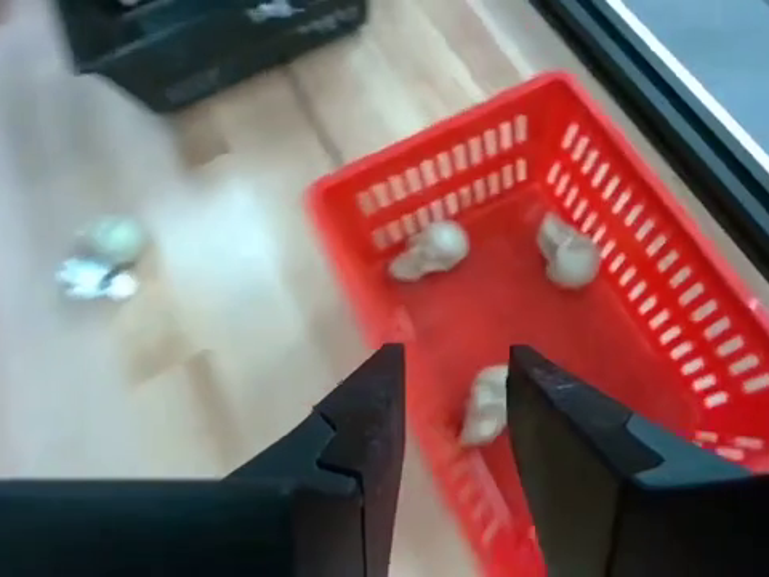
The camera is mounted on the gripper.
After spinning the image half a turn, is the black basket near (175, 48) on the right-hand side? Yes.
Suppose the left side of the image were blacked out. Would the part of the red basket near (664, 334) be hidden? No.
Does the left side of the frame lie nearer to the red basket near (664, 334) than the right side does? No.
